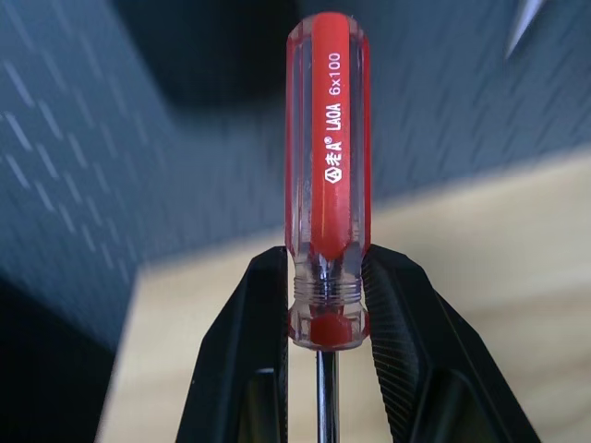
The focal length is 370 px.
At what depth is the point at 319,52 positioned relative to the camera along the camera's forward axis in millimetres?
95

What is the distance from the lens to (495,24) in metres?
0.202

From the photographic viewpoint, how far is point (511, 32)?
205mm

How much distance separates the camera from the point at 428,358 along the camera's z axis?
0.200ft

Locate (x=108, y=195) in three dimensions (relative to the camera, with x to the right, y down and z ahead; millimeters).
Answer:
(-144, -22, 279)

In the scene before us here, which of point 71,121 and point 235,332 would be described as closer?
point 235,332

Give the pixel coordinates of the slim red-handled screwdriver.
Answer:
(328,167)

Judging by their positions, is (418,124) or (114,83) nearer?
(114,83)

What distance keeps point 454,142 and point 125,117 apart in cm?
22.3

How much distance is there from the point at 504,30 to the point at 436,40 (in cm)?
3.8

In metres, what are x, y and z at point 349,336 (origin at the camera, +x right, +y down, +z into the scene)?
(0.014, 0.029, 0.094)

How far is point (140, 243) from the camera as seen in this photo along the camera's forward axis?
330 millimetres

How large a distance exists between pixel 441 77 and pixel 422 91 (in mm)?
14

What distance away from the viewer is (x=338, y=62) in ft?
0.310

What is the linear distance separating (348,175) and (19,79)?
21.4cm

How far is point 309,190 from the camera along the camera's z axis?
94 millimetres

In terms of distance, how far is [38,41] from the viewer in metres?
0.189

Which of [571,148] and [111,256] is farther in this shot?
[111,256]
